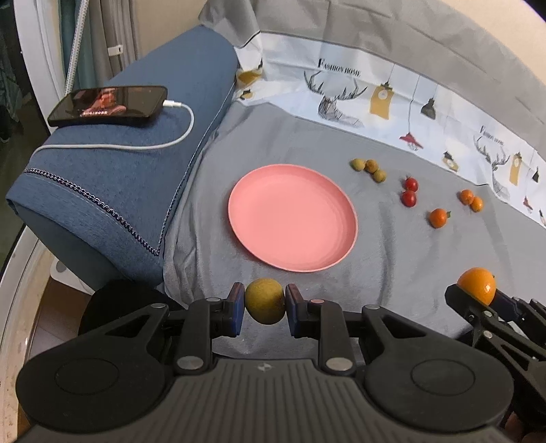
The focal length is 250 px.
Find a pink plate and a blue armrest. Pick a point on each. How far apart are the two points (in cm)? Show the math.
Pink plate: at (292, 216), depth ≈ 39.6 cm
Blue armrest: at (136, 176), depth ≈ 24.6 cm
Offset across the image ≈ 18.5 cm
Depth offset = 39.6 - 24.6 = 15.0 cm
Distance = sqrt(offset across the image^2 + depth offset^2) = sqrt(18.5^2 + 15.0^2) = 23.8 cm
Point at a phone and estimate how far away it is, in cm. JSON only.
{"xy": [109, 107], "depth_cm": 24.3}
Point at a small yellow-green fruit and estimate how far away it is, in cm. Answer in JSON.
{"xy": [264, 300], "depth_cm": 12.8}
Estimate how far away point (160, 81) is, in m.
0.323
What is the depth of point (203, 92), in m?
0.389
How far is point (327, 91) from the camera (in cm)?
62.2
